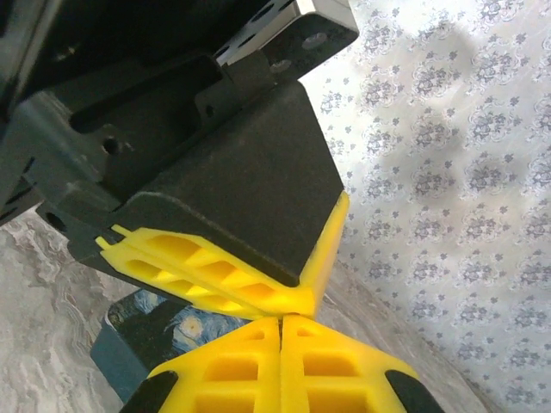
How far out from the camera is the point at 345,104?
629mm

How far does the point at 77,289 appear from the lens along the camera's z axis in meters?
0.37

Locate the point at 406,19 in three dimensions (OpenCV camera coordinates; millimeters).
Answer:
(214, -308, 547)

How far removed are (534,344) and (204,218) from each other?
767 millimetres

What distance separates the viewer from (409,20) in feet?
1.79

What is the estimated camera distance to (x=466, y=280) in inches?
24.54

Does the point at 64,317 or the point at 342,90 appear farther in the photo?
the point at 342,90

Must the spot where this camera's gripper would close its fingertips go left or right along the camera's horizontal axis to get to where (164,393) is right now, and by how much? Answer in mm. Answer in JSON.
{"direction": "left", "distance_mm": 20}

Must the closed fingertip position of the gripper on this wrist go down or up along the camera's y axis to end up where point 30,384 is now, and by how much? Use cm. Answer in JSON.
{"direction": "down", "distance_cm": 12.1}

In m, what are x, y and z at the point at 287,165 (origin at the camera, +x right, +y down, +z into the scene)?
(0.002, -0.010, 0.080)

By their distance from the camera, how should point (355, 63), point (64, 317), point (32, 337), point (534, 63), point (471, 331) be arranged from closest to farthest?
point (32, 337) < point (64, 317) < point (534, 63) < point (355, 63) < point (471, 331)

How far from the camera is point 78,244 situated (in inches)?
3.41

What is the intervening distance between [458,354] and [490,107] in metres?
0.48

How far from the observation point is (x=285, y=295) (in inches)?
3.24

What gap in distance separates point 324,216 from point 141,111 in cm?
4.9

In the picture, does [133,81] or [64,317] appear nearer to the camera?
[133,81]

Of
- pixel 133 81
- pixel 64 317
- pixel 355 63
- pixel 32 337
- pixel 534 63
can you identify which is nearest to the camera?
pixel 133 81

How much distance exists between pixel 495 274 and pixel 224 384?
0.68 m

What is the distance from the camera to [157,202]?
0.06 m

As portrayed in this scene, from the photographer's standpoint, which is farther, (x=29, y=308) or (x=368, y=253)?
(x=368, y=253)

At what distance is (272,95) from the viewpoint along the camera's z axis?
8.6 cm

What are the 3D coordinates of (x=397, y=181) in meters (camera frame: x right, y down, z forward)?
(0.225, -0.048, 0.627)

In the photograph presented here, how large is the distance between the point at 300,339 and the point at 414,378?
0.082 feet

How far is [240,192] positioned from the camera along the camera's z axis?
0.222 ft

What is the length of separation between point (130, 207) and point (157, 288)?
4.6 cm

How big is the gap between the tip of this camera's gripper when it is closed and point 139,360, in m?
0.24

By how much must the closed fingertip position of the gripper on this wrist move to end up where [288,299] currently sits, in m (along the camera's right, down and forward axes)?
(0.002, -0.012, -0.009)
